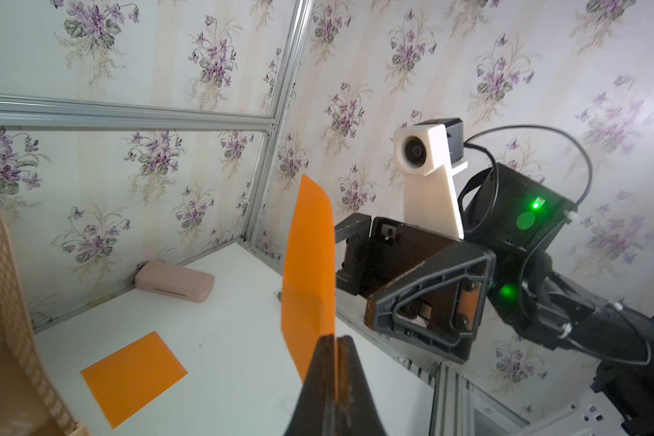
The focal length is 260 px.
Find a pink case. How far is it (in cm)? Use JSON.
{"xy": [160, 277], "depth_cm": 62.7}
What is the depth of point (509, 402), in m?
0.695
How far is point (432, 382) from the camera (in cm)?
70.4
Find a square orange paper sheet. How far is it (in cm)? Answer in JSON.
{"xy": [129, 378], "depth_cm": 46.2}
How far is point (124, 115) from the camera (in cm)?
45.7
